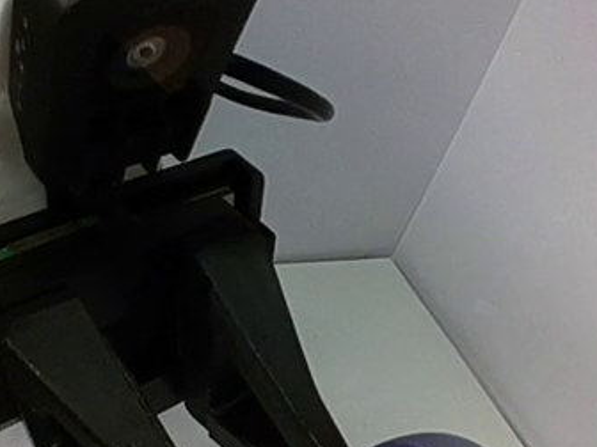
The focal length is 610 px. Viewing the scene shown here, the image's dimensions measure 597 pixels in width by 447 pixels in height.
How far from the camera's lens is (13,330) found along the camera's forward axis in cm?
11.3

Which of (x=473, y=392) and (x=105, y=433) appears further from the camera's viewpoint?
(x=473, y=392)

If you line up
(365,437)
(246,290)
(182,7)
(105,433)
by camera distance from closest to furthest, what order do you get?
(182,7) < (105,433) < (246,290) < (365,437)

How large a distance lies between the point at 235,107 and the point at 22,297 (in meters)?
0.47

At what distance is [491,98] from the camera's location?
67.8 centimetres

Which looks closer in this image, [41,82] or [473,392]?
[41,82]

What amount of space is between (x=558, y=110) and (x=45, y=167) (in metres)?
0.59

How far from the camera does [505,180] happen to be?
0.66m

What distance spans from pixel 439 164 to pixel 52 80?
2.313ft

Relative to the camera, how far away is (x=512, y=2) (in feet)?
2.04

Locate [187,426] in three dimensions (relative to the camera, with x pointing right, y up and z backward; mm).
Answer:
(-99, -180, -517)

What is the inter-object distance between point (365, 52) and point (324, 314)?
29.7cm

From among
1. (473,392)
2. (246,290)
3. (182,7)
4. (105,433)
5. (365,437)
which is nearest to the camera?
(182,7)

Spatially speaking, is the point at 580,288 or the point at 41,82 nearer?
the point at 41,82

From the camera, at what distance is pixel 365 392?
61.6cm

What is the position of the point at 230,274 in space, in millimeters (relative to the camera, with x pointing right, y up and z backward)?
(-16, -12, -138)

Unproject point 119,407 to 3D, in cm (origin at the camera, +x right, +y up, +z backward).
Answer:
(-3.5, -3.6, -11.2)

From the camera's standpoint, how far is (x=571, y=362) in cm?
58.9

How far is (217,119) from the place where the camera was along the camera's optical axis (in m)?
0.58

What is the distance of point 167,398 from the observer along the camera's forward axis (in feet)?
0.57

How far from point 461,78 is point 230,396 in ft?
1.95

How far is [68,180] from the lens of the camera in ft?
0.37

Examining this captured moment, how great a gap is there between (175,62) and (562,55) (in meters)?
0.59
